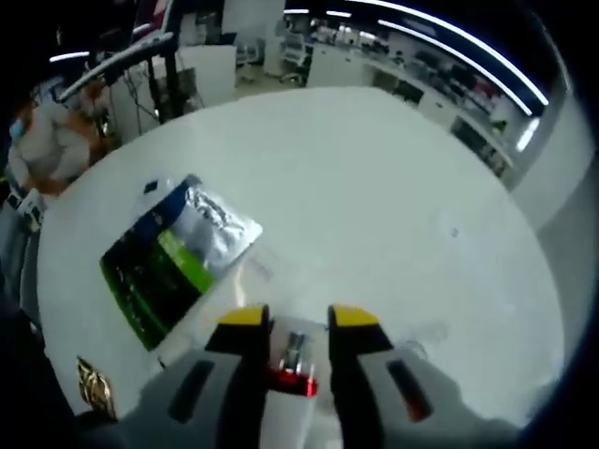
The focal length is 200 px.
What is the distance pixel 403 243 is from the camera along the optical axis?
0.20m

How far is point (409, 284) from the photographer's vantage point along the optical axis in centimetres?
17.3

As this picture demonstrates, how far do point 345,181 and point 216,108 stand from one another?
0.988 ft

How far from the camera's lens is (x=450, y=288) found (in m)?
0.17

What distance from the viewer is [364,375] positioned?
4.7 centimetres

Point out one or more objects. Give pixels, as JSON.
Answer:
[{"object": "red band", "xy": [288, 379]}]

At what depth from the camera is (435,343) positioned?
0.445 ft

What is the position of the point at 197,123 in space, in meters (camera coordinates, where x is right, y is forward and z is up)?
(-0.184, 0.288, 0.176)

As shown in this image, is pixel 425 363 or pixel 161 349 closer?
pixel 425 363

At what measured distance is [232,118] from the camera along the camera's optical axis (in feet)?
1.01

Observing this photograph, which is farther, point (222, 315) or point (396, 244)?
point (396, 244)

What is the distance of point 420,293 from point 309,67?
326.0 cm

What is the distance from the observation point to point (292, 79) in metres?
2.65

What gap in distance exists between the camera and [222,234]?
174 millimetres

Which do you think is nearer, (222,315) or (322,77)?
(222,315)

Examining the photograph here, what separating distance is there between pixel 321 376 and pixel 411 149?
41.3cm

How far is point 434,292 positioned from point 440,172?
0.27 metres

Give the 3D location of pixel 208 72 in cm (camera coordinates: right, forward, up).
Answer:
(-81.3, 124.0, 133.7)
